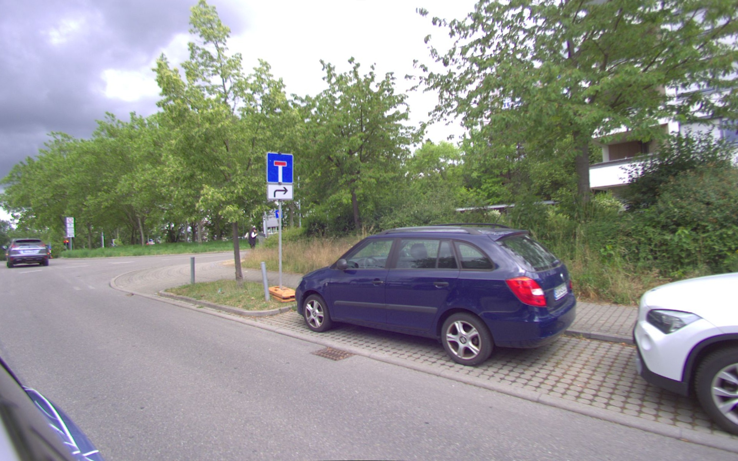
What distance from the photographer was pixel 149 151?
3391 cm

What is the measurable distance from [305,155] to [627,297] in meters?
9.41

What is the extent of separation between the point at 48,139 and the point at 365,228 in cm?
4819

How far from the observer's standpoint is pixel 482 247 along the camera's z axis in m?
4.26

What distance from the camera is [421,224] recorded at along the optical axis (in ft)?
35.0

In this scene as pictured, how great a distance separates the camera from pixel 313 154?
12.3 metres

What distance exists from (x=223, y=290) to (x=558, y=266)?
8.04 meters

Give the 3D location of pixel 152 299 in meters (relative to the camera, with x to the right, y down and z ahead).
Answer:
(-5.50, 1.78, 10.02)

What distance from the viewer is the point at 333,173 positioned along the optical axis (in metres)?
13.6

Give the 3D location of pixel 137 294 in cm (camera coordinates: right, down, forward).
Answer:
(-643, 181, 1090)

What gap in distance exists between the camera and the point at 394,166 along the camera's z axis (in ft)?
41.9

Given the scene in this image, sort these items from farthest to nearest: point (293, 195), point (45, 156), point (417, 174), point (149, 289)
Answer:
point (45, 156)
point (417, 174)
point (149, 289)
point (293, 195)

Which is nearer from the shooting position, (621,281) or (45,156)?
(621,281)

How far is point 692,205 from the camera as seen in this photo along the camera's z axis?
21.3ft

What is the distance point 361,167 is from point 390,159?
2043mm

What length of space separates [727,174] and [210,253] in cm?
3285

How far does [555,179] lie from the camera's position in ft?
146

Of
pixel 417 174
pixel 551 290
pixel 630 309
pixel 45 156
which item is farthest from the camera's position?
pixel 45 156

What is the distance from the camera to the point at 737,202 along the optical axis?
614 centimetres

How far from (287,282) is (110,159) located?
3896 centimetres

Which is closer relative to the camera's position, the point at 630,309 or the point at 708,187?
the point at 630,309

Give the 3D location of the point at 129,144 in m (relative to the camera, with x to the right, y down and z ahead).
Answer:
(-23.81, -8.36, 39.04)

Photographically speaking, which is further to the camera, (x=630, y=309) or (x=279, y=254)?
(x=279, y=254)
